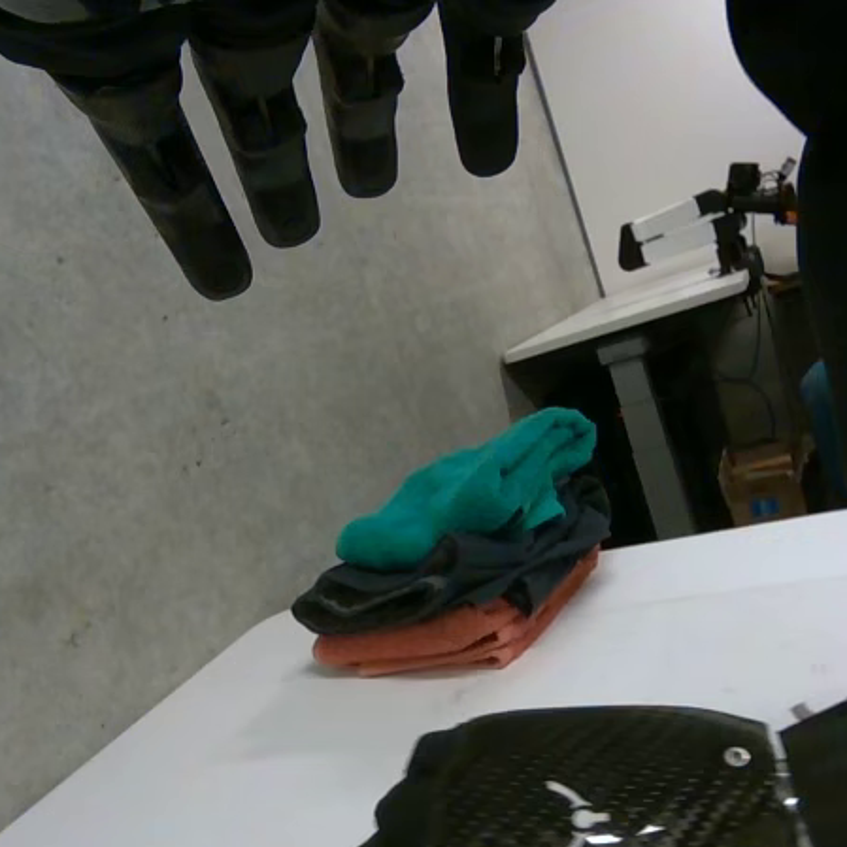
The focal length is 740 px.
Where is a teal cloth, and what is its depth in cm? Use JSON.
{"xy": [497, 485], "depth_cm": 55.6}
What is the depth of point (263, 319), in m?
1.050
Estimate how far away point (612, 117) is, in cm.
245.7
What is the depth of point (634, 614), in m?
0.602
